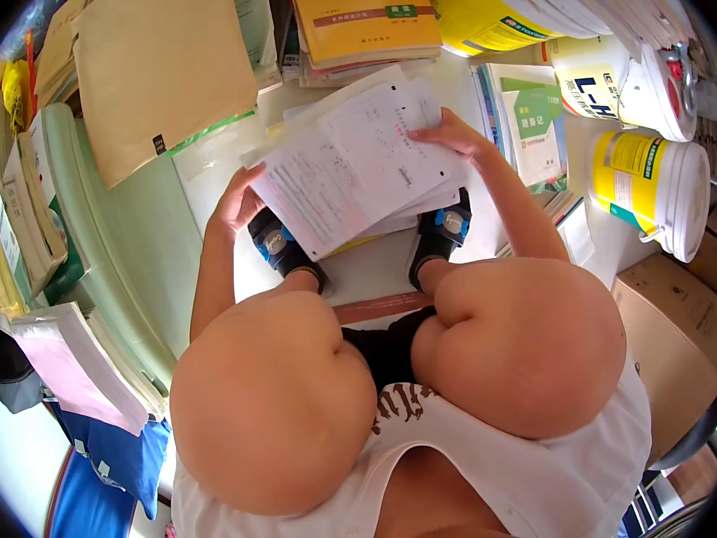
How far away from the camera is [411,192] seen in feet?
1.52

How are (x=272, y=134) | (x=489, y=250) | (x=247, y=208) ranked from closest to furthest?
(x=247, y=208) < (x=272, y=134) < (x=489, y=250)

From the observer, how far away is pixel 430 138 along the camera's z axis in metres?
0.42

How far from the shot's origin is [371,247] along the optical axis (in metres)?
0.62

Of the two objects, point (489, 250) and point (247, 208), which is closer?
point (247, 208)

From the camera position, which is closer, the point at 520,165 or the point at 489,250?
the point at 520,165

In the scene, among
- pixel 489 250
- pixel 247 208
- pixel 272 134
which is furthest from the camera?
pixel 489 250

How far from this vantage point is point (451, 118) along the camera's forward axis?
39.0 centimetres

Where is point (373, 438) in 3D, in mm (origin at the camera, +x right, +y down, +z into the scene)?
(15, 169, 237)

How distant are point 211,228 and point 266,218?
0.13m

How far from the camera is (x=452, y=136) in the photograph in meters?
0.41

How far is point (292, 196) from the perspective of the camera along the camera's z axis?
0.45m

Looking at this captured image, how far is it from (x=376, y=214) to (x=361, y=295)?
0.23 m

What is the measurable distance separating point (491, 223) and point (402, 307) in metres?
0.32

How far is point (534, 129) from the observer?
17.97 inches

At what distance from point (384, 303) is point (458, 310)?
0.41 meters

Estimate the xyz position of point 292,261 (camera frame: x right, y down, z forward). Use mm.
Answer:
(-136, -16, 559)

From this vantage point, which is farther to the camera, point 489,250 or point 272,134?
point 489,250

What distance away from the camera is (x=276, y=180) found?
1.420 feet

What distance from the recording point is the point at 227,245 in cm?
41.9

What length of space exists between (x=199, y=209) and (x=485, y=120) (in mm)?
671

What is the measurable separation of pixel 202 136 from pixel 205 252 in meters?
0.19

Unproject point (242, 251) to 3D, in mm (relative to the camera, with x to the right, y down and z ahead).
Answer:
(-323, -49, 715)
